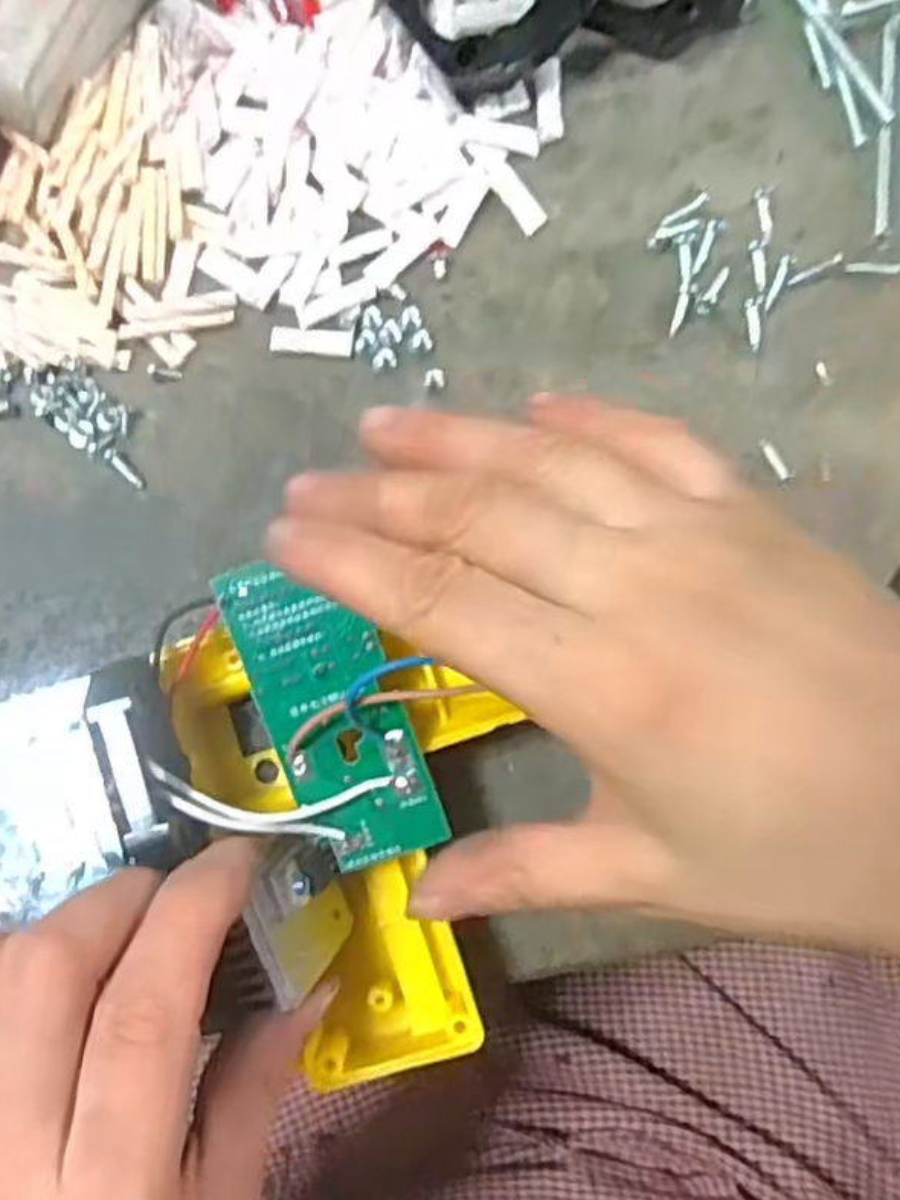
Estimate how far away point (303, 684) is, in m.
0.21
